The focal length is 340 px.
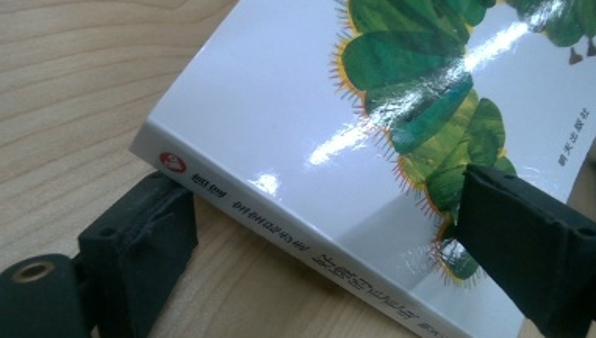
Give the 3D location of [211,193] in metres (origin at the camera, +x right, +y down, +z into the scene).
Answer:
(-0.020, 0.006, 0.080)

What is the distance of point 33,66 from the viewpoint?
0.108 m

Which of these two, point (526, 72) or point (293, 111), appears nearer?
point (293, 111)

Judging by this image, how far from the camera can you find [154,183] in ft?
0.253

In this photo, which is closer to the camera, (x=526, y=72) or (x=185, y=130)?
(x=185, y=130)

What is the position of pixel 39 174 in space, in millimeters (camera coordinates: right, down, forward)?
(-72, 2, 92)

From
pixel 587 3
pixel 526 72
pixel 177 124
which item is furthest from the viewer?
pixel 587 3

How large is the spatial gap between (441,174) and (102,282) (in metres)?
0.087

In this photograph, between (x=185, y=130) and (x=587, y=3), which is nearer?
(x=185, y=130)

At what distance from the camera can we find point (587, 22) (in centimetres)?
14.8

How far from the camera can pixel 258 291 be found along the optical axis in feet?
0.337

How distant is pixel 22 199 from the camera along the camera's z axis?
0.087 metres

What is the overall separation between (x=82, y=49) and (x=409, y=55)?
0.113 metres

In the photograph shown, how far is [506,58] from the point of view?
0.118 metres

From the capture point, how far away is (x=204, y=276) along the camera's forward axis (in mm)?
98

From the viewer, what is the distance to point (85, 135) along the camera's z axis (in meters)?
0.104

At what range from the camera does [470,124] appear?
10.4 centimetres

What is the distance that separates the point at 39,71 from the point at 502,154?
0.152 meters

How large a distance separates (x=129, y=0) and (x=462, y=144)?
0.144 m

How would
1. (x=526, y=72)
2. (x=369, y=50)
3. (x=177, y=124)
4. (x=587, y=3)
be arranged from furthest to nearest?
(x=587, y=3)
(x=526, y=72)
(x=369, y=50)
(x=177, y=124)

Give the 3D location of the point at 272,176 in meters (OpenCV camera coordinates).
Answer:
(-0.006, 0.002, 0.078)

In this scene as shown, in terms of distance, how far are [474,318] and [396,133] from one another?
0.057 meters

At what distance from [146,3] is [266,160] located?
0.115 meters
